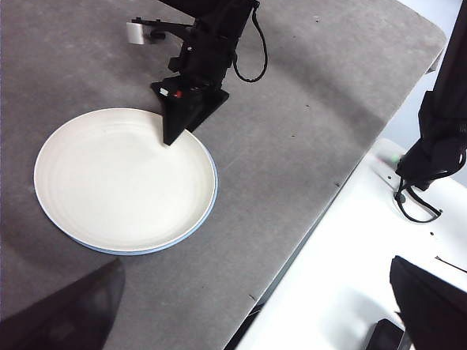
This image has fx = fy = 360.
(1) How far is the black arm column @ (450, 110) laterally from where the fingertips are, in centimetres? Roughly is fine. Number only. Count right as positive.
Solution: +25
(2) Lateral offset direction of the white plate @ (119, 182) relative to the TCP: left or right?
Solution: left
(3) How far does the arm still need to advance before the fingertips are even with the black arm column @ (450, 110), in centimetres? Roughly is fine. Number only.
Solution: 37
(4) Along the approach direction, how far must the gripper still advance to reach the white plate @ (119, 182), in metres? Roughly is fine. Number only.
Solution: 0.32
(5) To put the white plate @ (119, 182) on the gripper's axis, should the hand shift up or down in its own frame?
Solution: down
